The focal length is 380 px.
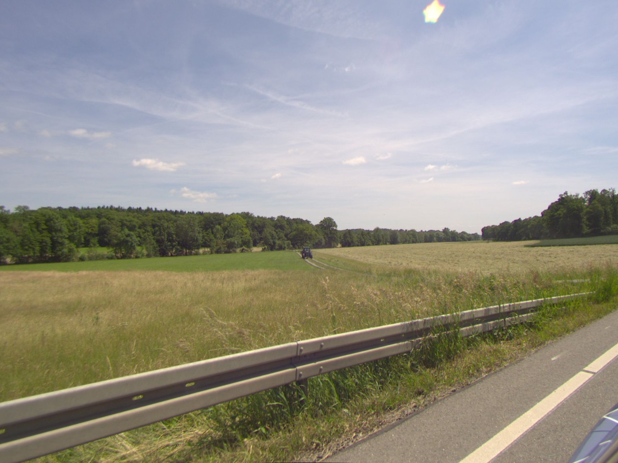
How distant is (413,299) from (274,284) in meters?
13.9

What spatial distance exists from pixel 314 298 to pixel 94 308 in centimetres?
1208

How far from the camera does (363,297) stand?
21.0 m

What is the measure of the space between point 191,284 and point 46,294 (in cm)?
1028

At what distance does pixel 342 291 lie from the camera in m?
25.9

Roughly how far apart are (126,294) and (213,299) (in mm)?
7200

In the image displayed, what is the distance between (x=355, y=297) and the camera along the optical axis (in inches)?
885

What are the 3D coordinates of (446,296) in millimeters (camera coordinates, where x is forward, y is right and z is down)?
(18469, 6613, 3004)

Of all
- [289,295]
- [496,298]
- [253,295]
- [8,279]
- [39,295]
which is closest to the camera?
[496,298]

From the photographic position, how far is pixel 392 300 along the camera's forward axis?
798 inches

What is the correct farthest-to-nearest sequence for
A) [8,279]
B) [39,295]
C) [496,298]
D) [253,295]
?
[8,279] → [39,295] → [253,295] → [496,298]

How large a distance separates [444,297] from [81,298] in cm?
2322

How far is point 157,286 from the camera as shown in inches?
1230

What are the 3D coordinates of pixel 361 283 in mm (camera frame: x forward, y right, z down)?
(28704, 3949, 3788)

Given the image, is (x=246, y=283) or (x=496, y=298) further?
(x=246, y=283)

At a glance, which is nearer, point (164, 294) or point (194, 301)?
point (194, 301)

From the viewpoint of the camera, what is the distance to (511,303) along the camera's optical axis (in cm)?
1219

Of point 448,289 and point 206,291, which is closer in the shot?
point 448,289

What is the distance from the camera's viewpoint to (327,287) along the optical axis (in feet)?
93.1

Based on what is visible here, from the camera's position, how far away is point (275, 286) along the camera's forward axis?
26.9 metres

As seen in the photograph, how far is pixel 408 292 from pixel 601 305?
1368 centimetres

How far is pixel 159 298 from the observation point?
77.9ft

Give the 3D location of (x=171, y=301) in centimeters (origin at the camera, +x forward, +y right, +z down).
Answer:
(2267, -811, 402)
